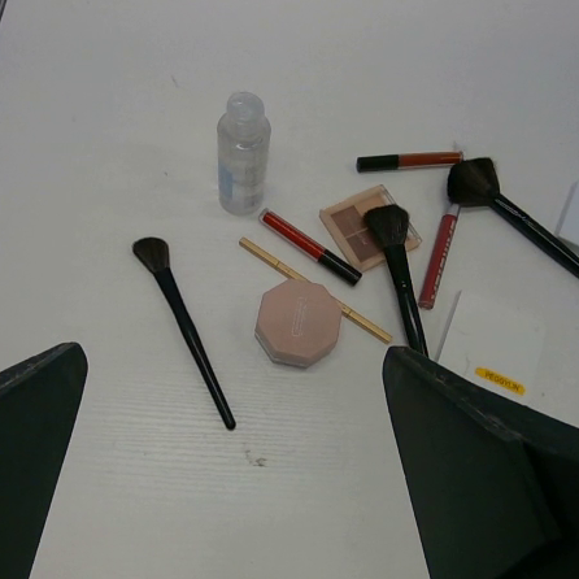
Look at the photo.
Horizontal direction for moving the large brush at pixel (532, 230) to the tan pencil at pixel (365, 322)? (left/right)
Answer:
Left
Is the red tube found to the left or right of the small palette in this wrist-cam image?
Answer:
Right
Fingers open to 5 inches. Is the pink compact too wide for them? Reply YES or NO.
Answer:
NO
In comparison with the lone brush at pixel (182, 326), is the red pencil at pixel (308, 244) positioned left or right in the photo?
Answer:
Right
